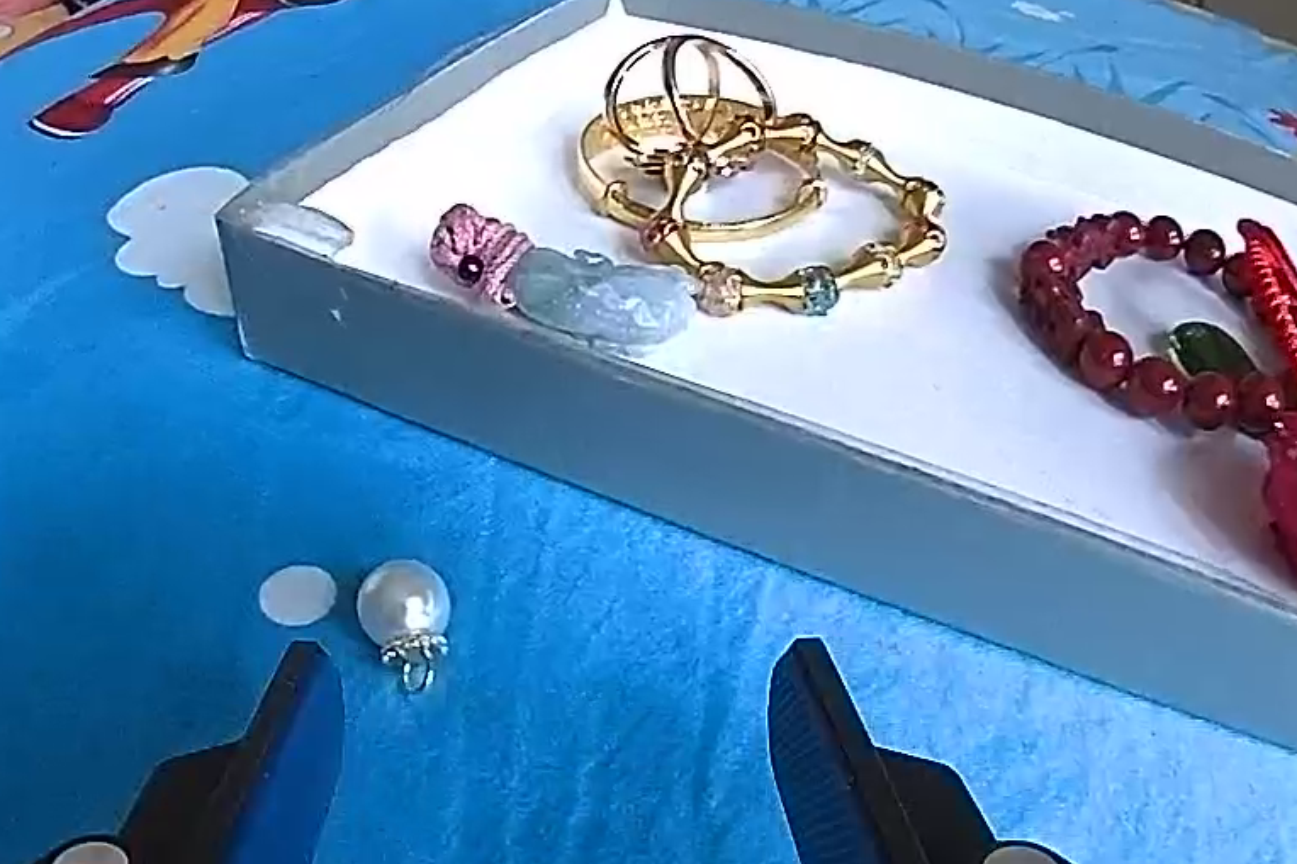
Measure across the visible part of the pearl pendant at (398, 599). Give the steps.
Real span: about 1.6 cm
Opposite edges: (376, 566), (439, 659)
Span in the image = sqrt((439 - 376)^2 + (659 - 566)^2) = 112 px
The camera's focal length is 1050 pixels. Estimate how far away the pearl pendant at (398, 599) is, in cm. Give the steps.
Distance from the camera = focal length * real span / span in the image = 1050 * 1.6 / 112 = 15.0 cm
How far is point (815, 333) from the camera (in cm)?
20.9
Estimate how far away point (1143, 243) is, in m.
0.23
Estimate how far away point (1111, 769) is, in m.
0.13
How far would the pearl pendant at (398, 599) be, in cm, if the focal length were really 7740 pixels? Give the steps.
Distance from the camera = focal length * real span / span in the image = 7740 * 1.6 / 112 = 110.6 cm
